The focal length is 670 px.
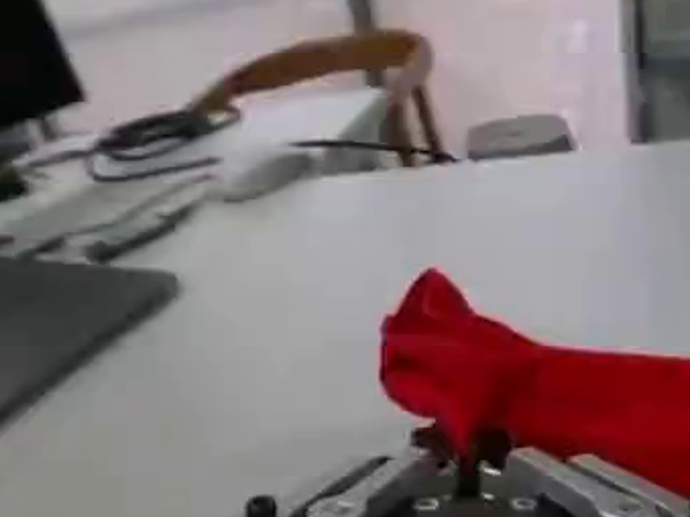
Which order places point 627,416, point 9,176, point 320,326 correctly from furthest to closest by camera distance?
point 9,176
point 320,326
point 627,416

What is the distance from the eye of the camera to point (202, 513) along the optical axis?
11.59 inches

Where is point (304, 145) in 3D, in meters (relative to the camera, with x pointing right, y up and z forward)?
(-0.043, 0.126, 0.763)

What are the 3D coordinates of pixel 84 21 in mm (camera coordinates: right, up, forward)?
(-809, 744, 2224)

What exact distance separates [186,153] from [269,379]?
1.946 feet

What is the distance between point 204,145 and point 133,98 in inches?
59.88

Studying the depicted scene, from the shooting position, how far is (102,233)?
67.4 centimetres

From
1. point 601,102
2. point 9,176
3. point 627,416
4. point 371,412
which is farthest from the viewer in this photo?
point 601,102

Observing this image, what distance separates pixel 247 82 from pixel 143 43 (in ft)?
2.007

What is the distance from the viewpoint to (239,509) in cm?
29.1

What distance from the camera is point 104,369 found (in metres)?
0.433

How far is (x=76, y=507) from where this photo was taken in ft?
1.051

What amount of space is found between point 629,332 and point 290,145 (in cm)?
46.4

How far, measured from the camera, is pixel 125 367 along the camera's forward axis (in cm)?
42.9

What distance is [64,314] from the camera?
0.500m

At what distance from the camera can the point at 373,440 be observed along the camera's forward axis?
308 millimetres

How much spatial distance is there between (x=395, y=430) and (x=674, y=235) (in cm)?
22.7

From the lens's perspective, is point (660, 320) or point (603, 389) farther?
point (660, 320)

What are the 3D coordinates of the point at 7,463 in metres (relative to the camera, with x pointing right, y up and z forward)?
(-0.175, -0.107, 0.369)

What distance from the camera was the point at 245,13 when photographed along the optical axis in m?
2.021

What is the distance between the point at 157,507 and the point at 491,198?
0.335 metres

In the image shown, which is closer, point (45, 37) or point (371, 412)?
point (371, 412)

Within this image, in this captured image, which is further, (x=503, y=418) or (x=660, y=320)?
(x=660, y=320)
